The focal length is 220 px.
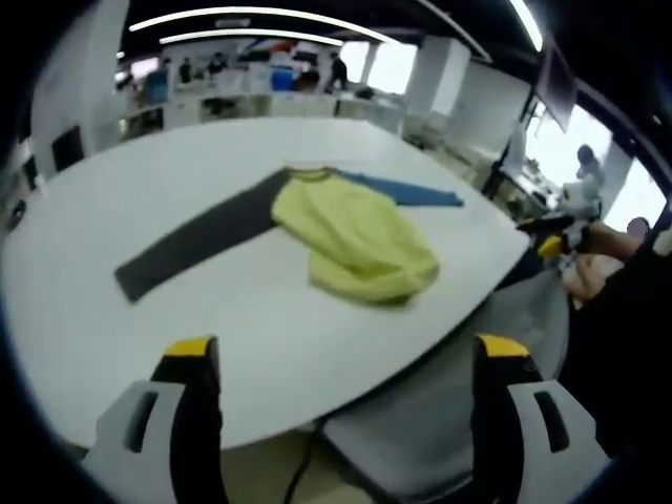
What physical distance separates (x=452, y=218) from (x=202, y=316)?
62.5 cm

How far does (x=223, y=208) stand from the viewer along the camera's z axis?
1.304 ft

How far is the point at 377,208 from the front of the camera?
1.674ft

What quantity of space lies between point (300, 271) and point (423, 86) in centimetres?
469.4

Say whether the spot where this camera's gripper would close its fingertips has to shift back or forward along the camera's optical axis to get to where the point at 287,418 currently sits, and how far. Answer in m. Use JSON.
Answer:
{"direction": "forward", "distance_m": 0.059}

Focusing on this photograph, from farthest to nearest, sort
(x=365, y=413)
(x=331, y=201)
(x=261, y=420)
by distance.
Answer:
(x=331, y=201), (x=365, y=413), (x=261, y=420)

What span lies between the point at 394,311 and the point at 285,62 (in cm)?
600.5

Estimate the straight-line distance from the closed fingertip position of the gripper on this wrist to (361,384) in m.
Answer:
0.16

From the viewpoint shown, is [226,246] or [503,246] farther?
[503,246]

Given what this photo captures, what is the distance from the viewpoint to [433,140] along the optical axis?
3033 millimetres

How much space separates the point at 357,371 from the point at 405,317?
0.382 feet

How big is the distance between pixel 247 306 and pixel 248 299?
1.0 cm

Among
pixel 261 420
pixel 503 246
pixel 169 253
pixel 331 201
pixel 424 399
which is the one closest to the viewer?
pixel 261 420

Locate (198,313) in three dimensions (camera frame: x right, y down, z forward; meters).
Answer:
(-0.195, 0.090, 0.242)

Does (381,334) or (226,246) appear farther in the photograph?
(226,246)

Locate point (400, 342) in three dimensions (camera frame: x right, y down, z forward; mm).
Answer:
(78, 135, 286)

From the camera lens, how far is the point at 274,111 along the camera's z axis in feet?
6.58

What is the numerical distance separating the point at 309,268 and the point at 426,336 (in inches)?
8.28

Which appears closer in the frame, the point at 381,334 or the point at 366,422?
the point at 366,422

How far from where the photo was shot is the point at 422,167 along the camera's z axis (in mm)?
846

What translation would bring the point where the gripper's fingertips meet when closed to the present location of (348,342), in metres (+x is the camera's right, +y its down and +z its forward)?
(0.007, 0.075, 0.148)

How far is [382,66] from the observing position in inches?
164.87

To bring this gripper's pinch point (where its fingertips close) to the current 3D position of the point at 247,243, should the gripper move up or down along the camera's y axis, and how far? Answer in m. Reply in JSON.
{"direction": "up", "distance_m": 0.056}

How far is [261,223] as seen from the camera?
0.39 metres

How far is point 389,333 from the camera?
29.4 centimetres

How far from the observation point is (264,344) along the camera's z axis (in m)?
0.24

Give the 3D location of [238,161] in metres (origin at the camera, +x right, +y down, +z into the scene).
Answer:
(-0.304, -0.243, 0.556)
